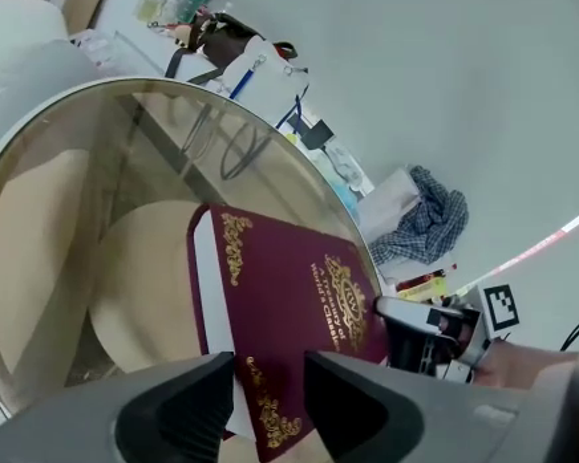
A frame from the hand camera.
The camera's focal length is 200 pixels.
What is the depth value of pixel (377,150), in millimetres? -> 668 millimetres
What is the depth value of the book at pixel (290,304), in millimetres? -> 132 millimetres
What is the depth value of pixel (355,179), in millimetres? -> 672 millimetres
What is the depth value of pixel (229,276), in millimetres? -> 109 millimetres
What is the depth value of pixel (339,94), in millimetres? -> 649 millimetres
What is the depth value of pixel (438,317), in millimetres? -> 191 millimetres
